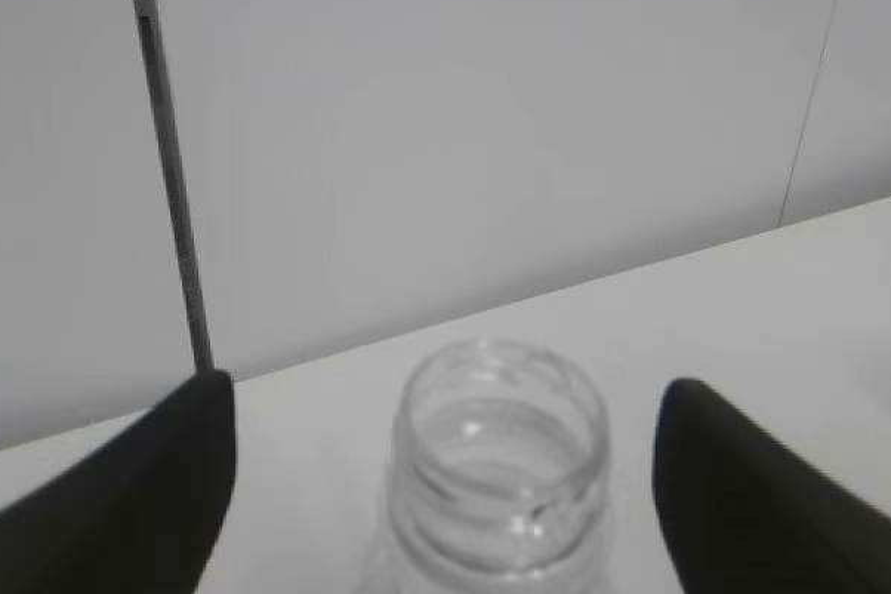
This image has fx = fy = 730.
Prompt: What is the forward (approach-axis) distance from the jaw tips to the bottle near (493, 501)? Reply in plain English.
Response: The axial distance from the jaws to the bottle near (493, 501) is 13.4 cm.

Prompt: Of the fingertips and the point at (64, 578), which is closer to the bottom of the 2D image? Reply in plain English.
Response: The point at (64, 578) is closer to the bottom edge than the fingertips.

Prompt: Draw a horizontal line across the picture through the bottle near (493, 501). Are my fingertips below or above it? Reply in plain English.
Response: In the picture, the fingertips are above the bottle near (493, 501).

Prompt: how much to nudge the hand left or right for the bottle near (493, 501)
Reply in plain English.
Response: Compared with the fingertips, the bottle near (493, 501) sits off to the side by 1.9 cm right.

